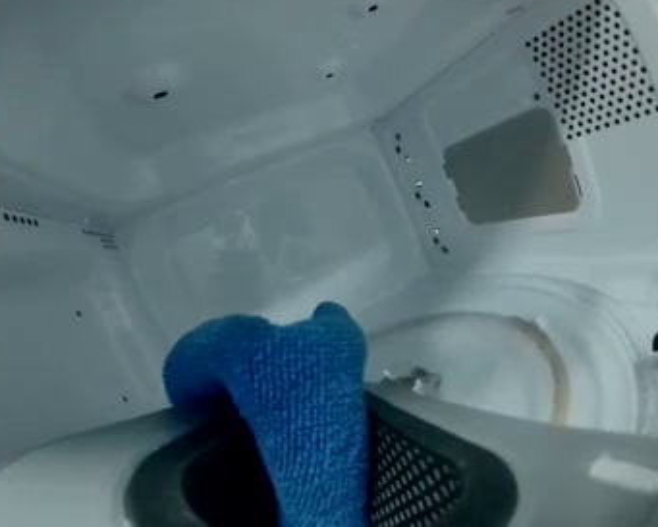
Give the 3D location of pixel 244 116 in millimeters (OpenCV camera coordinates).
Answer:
(-56, -98, 176)

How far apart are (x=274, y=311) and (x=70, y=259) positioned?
18.6 cm

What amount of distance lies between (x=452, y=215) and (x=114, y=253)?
0.307 m

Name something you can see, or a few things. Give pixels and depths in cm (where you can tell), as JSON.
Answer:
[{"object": "glass turntable plate", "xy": [479, 369]}, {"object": "blue cloth", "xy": [286, 431], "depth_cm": 6.2}]

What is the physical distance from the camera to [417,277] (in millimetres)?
332

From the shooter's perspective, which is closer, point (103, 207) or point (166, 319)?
point (103, 207)

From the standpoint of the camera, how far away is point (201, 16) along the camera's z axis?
0.281 feet

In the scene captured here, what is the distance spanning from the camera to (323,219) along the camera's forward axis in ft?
0.975

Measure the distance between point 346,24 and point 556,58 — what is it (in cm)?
12.4

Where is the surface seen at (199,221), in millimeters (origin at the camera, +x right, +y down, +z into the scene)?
(-119, -38, 252)

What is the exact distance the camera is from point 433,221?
29.5 cm

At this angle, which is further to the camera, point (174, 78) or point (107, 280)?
point (107, 280)

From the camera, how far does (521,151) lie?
0.173 metres

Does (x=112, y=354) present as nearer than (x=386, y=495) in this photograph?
No

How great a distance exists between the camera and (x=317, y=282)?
30.2 cm

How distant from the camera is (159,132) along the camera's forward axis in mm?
143

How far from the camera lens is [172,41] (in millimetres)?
90

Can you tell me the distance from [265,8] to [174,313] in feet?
0.817
